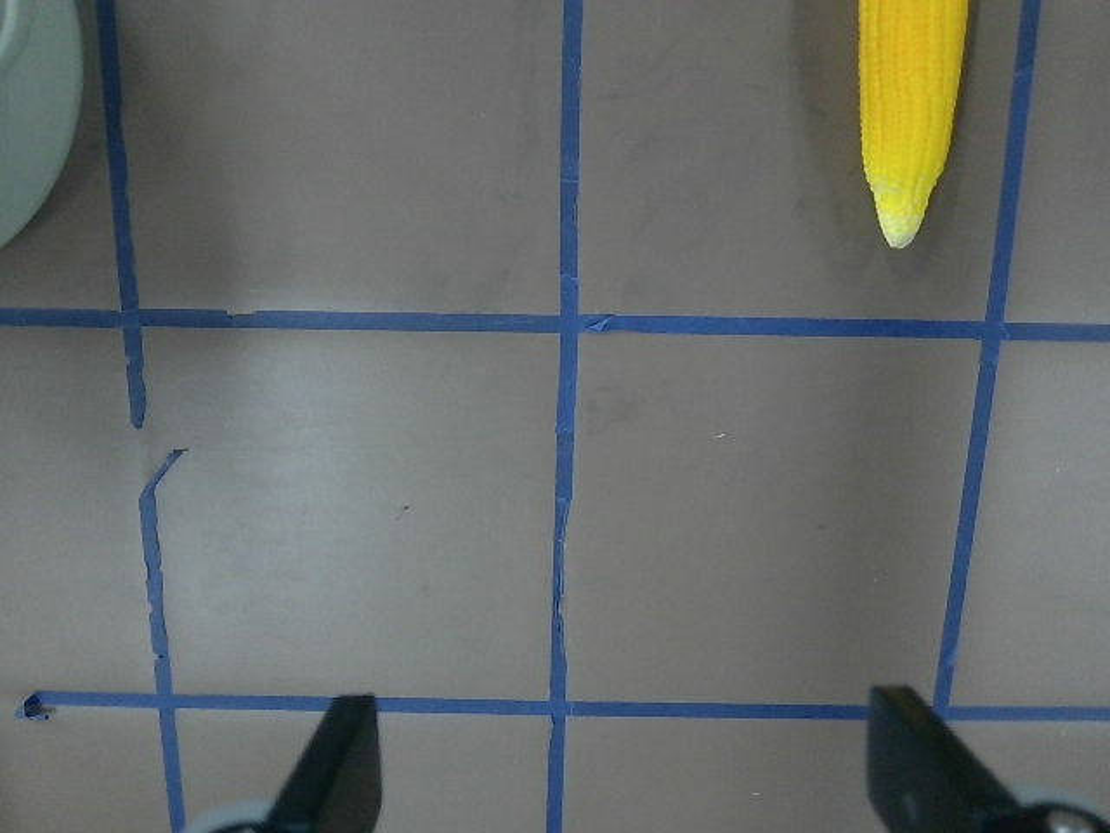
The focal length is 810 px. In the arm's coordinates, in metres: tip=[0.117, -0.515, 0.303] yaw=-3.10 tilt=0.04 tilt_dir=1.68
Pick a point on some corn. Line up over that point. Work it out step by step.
Corn: pixel (911, 39)
Spot straight below the gripper: (582, 440)
Error right in the picture ≈ 0.156 m
Error up in the picture ≈ 0.198 m
Picture right, in the arm's axes = (cos(yaw), sin(yaw)) = (cos(-3.10), sin(-3.10)) = (-0.999, -0.042)
Picture up, in the arm's axes = (-sin(yaw), cos(yaw)) = (0.042, -0.999)
Move = error right × picture right + error up × picture up = 0.156 × (-0.999, -0.042) + 0.198 × (0.042, -0.999) = (-0.148, -0.204) m
Goal = tip + move = (0.117, -0.515) + (-0.148, -0.204) = (-0.031, -0.719) m
Length of the move = √((-0.148)² + (-0.204)²) = 0.252 m
Lined up before moving (within 0.02 m)? 0.252 ≥ 0.02, so no
